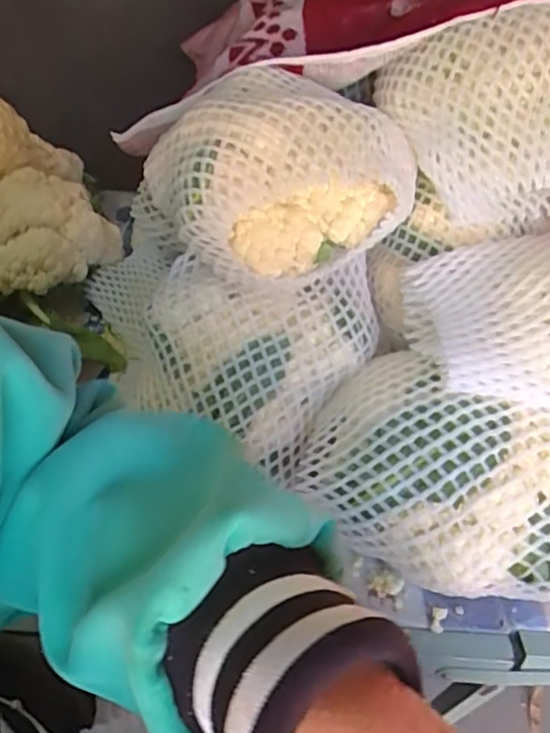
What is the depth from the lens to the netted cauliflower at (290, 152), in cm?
49.3
